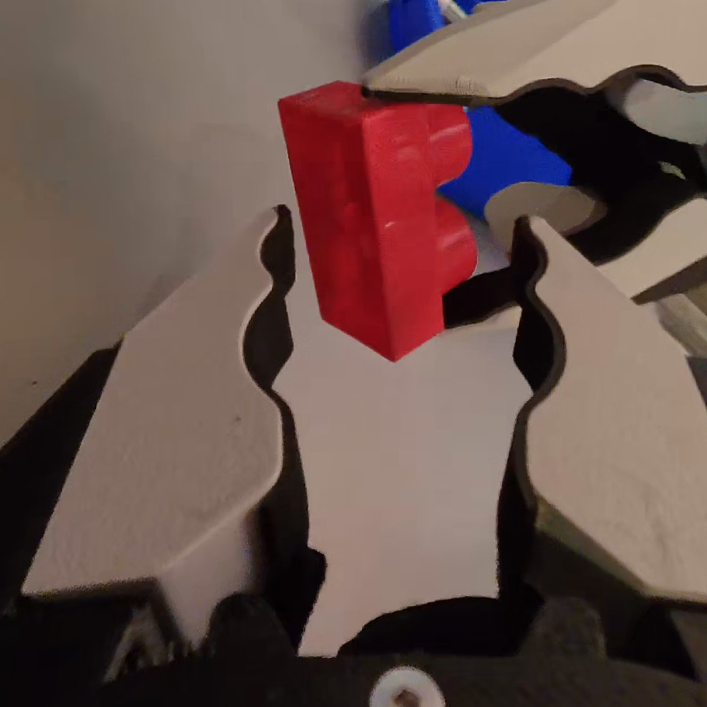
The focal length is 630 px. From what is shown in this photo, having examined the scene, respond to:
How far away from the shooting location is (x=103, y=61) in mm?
252

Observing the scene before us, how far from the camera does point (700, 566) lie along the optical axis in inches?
2.55

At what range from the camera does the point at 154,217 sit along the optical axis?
244mm

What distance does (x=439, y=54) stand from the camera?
0.122 meters

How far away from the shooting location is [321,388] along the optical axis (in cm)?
27.4

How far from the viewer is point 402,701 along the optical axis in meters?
0.056
